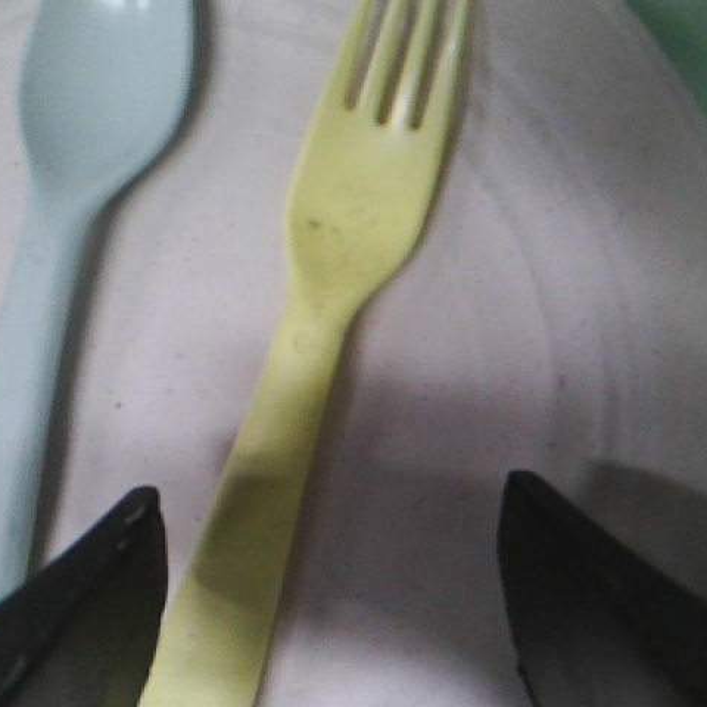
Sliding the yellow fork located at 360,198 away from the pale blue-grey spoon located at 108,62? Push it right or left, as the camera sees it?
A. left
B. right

B

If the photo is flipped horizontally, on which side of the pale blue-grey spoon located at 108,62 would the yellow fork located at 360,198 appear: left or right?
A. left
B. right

A

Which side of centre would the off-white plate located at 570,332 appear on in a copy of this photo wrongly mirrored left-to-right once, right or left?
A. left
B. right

A

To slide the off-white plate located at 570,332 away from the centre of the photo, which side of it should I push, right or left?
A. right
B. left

B

